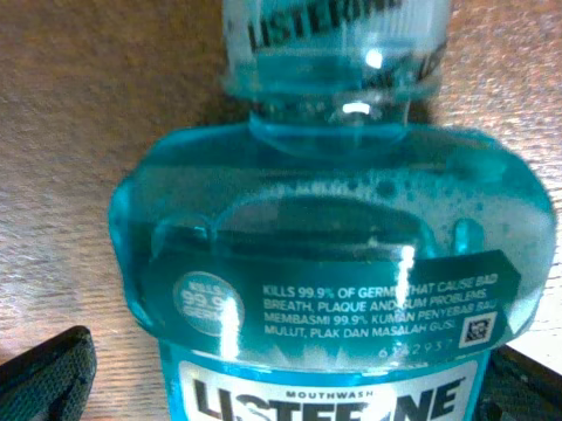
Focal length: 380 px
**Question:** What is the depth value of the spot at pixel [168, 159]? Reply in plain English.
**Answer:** The camera sees the spot at pixel [168, 159] at a depth of 63 mm.

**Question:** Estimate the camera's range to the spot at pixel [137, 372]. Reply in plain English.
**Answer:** From where the picture was taken, the spot at pixel [137, 372] is about 115 mm away.

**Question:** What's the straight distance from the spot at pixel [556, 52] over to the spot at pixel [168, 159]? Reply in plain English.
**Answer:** The distance from the spot at pixel [556, 52] to the spot at pixel [168, 159] is 82 mm.

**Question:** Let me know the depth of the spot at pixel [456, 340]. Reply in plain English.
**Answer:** In this image, the depth of the spot at pixel [456, 340] is roughly 59 mm.

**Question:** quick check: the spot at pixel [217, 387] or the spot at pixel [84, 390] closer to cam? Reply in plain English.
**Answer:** Of the two, the spot at pixel [217, 387] and the spot at pixel [84, 390], the one nearest the camera is the spot at pixel [217, 387].

